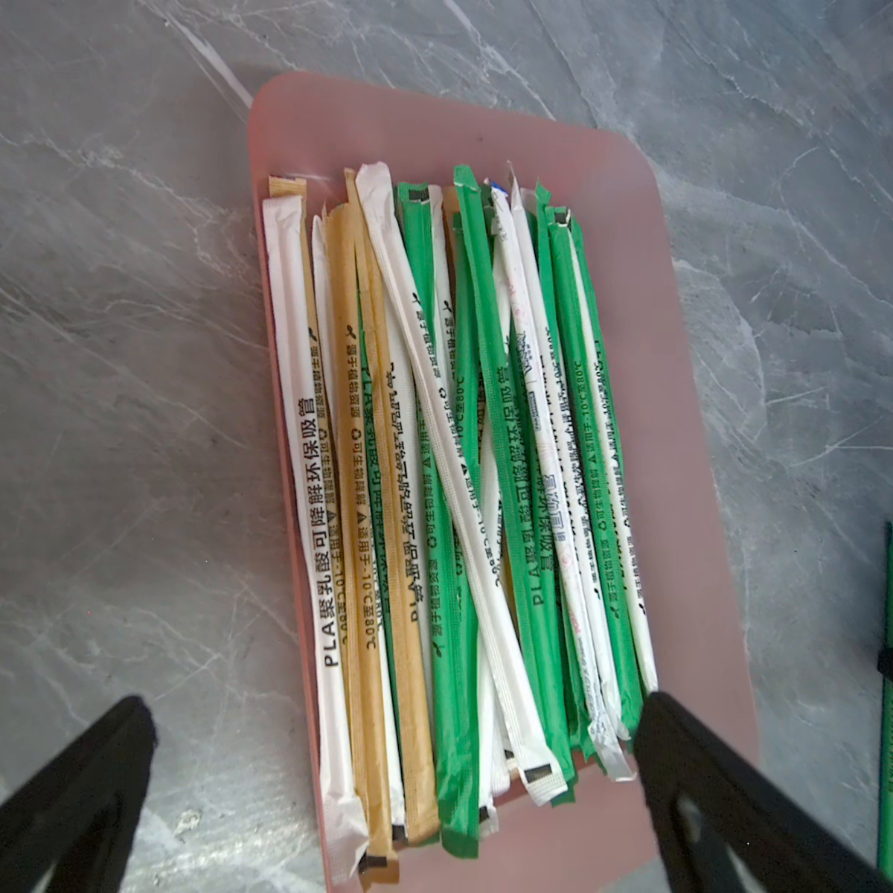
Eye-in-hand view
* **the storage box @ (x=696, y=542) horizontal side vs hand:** right
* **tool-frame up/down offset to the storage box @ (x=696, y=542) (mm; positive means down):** 56
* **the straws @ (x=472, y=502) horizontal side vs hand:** right
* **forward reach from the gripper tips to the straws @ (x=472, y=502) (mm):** 101
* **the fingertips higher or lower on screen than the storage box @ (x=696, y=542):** lower
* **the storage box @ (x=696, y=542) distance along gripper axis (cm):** 12.4
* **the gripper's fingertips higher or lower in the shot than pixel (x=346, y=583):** lower
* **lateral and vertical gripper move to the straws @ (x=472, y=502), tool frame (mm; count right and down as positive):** (27, 20)
